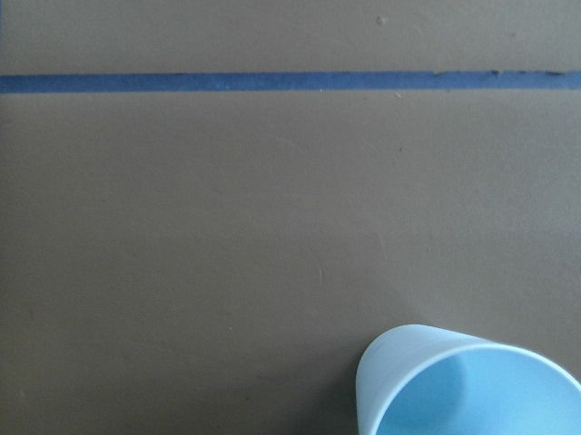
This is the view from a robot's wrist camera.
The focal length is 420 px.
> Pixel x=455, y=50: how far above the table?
0.0 cm.
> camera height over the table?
21.4 cm.
